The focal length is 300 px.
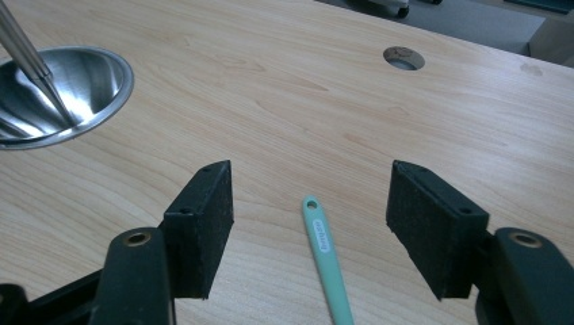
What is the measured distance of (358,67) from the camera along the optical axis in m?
0.33

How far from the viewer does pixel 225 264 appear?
0.621 feet

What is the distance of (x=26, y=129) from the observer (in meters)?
0.24

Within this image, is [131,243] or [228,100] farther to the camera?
[228,100]

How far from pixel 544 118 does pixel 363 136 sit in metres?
0.20

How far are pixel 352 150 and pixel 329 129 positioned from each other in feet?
0.10

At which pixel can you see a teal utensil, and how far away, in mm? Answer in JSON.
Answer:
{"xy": [328, 260], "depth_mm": 188}

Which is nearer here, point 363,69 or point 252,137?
point 252,137

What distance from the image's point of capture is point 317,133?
0.27 metres

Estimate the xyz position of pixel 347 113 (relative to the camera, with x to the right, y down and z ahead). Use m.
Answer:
(0.059, -0.048, 0.285)

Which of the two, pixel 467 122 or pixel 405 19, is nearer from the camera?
pixel 467 122

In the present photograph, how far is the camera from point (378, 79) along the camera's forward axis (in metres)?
0.32

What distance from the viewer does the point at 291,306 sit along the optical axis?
176 millimetres

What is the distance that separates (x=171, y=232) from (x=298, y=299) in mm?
133

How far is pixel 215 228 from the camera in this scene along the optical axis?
0.08 metres

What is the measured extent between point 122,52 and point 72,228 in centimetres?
21.2

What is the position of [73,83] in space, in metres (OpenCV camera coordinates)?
(-0.203, -0.075, 0.278)

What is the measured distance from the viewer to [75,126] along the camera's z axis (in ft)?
0.82
